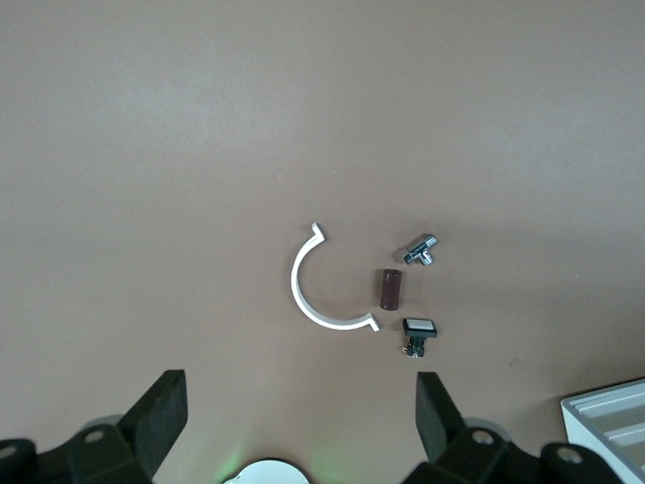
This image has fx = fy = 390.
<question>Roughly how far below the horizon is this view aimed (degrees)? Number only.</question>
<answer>78</answer>
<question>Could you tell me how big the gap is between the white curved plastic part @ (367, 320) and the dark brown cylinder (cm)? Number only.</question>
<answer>2.1</answer>
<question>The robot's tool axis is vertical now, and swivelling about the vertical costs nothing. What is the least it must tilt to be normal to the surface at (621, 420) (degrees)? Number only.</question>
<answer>77</answer>
